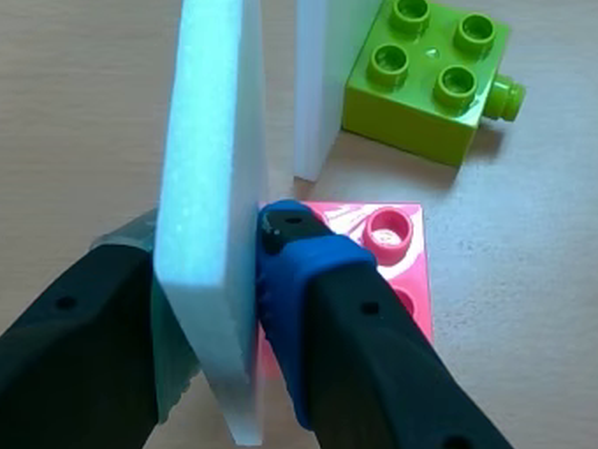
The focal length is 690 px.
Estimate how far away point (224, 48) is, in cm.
8.0
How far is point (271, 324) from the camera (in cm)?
11.0
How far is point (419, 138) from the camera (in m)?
0.17
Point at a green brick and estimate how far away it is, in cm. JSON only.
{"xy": [426, 73], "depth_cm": 16.2}
